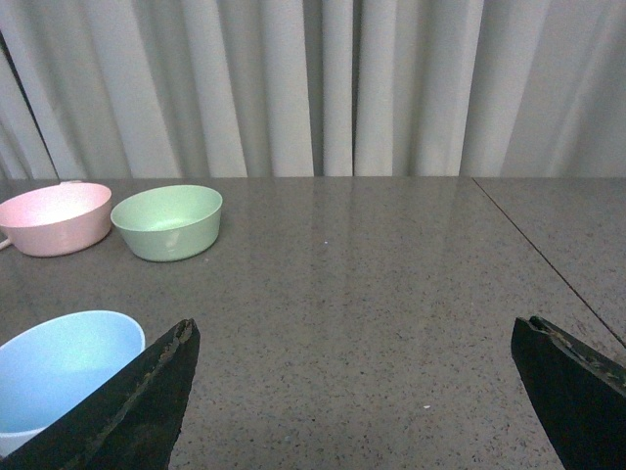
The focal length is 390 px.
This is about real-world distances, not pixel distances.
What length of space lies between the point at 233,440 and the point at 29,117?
0.621 m

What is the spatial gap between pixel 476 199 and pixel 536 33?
23.9 centimetres

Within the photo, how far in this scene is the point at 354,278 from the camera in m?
0.386

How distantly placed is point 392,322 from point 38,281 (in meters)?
0.350

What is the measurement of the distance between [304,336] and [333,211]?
23.9 centimetres

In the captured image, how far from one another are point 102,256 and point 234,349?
0.724 ft

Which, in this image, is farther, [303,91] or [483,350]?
[303,91]

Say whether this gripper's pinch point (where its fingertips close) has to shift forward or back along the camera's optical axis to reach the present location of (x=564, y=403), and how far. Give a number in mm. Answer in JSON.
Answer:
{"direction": "back", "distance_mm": 18}

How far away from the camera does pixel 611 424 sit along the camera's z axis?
0.233 ft

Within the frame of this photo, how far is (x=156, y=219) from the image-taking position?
48.1cm

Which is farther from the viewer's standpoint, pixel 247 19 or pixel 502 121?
pixel 502 121

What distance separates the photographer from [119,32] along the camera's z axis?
1.744ft

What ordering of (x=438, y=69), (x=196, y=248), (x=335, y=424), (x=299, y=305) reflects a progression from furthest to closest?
(x=438, y=69) → (x=196, y=248) → (x=299, y=305) → (x=335, y=424)

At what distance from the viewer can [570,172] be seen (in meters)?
0.662

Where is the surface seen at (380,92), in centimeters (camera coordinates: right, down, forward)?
(9.8, -21.6, 57.0)

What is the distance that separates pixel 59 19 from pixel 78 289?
0.422m

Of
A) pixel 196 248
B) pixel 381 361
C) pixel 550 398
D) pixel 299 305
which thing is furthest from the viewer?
pixel 196 248

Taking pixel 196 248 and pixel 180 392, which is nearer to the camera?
pixel 180 392

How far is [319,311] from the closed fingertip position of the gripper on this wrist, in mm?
247

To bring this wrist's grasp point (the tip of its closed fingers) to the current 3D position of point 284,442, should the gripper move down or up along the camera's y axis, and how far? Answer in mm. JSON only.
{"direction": "down", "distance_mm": 102}

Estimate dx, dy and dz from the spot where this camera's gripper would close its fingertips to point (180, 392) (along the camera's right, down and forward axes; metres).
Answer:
(-0.038, 0.012, -0.012)

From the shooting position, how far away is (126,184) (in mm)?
632

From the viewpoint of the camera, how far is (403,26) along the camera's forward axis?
1.770 ft

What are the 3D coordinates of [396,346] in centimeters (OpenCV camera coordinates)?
(6.5, 8.4, 30.6)

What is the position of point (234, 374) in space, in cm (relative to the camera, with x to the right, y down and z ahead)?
(-5.8, 9.9, 28.5)

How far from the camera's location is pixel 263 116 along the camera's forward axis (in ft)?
2.024

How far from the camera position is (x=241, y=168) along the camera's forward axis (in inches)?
25.16
